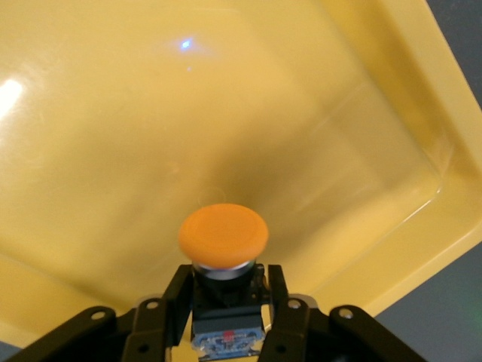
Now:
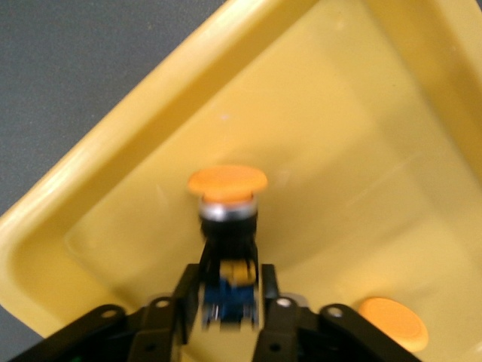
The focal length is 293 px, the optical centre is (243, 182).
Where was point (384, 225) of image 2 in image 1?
[208, 78]
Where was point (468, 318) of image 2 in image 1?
[336, 191]
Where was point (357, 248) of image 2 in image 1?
[180, 113]
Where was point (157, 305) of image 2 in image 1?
on the gripper
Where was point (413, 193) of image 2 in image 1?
[237, 28]
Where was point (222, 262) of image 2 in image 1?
moved
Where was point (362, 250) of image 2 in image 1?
[187, 114]
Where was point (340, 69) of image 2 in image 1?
out of view
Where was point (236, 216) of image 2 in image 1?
moved
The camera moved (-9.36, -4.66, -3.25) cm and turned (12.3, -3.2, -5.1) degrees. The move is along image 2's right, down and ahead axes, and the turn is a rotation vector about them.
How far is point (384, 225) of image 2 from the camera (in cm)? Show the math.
Match in image 1: (208, 78)
Lens distortion: small
Without the rotation = (208, 78) rotated by (-12.3, 3.2, 5.1) degrees = (232, 143)
Disparity in x = 232 − 384 = -152 px
Pixels from centre = 232 − 243 = -11 px
Depth = (focal length × move right − pixels from centre × move ahead) ÷ disparity = (293 × (-9.36) − (-11) × (-3.25)) ÷ (-152) = (-2742.48 − 35.75) ÷ (-152) = -2778.23 ÷ (-152) = 18.3 cm
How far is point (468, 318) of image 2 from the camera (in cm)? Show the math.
Match in image 1: (336, 191)
Lens distortion: small
Without the rotation = (336, 191) rotated by (-12.3, 3.2, 5.1) degrees = (354, 266)
Disparity in x = 354 − 468 = -114 px
Pixels from centre = 354 − 243 = 111 px
Depth = (focal length × move right − pixels from centre × move ahead) ÷ disparity = (293 × (-9.36) − 111 × (-3.25)) ÷ (-114) = (-2742.48 − (-360.75)) ÷ (-114) = -2381.73 ÷ (-114) = 20.9 cm
